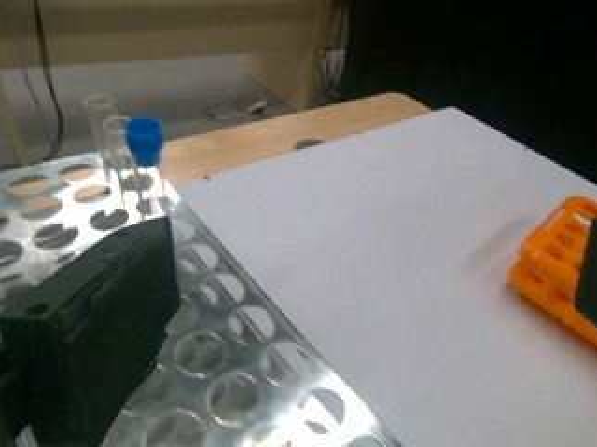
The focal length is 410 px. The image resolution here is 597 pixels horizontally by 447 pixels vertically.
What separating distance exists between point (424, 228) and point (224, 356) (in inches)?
9.74

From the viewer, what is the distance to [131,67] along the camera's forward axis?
2191 mm

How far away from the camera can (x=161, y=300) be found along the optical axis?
0.272 feet

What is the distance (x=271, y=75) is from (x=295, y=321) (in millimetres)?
2029

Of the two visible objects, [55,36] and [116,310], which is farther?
[55,36]

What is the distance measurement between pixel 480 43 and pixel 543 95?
258 mm

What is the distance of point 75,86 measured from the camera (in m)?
1.953

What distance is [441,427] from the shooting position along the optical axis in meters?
0.223

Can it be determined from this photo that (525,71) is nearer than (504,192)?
No

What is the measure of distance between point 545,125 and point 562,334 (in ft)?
3.158

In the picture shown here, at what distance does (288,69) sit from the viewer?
6.465 feet

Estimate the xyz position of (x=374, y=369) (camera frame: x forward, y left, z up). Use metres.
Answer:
(0.246, -0.047, -0.090)

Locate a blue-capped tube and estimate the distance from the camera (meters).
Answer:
(144, 151), 0.187 meters

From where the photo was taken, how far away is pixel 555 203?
41.5 centimetres

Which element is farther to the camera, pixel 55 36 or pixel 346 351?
pixel 55 36

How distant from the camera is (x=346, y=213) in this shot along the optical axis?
362 mm

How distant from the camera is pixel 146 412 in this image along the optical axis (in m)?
0.143

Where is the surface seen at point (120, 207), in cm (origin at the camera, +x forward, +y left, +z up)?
(22.2, 9.3, 0.8)
